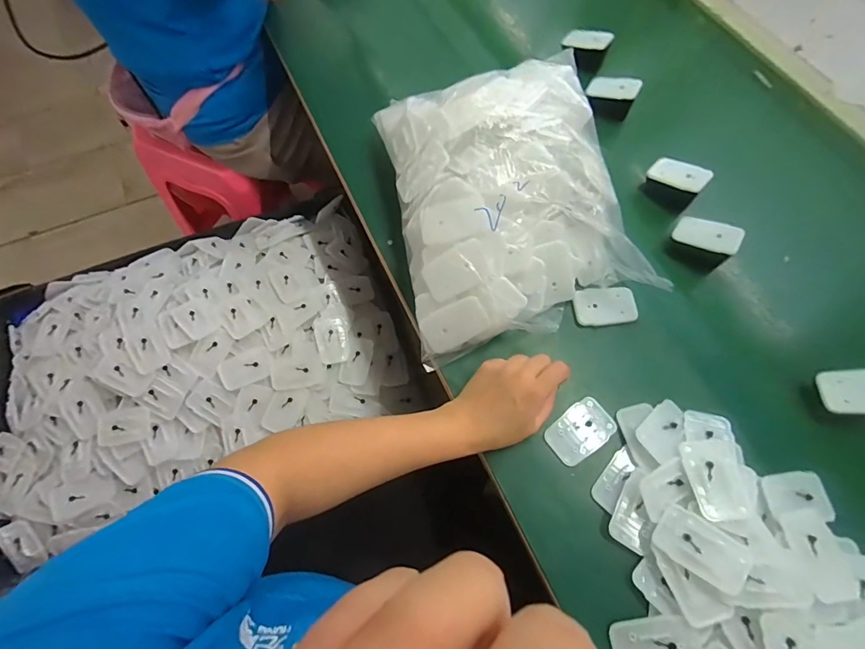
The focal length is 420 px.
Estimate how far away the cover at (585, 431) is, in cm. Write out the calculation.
Edges: (554, 453), (604, 409)
Real span ≈ 6.8 cm
Span in the image = √((604 - 554)² + (453 - 409)²) = 67 px
Distance from the camera = focal length × real span / span in the image = 420 × 6.8 / 67 = 42.6 cm
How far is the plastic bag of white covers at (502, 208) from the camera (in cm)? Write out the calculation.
Edges: (466, 78), (548, 333)
Real span ≈ 30.5 cm
Span in the image = √((548 - 466)² + (333 - 78)²) = 268 px
Distance from the camera = focal length × real span / span in the image = 420 × 30.5 / 268 = 47.8 cm
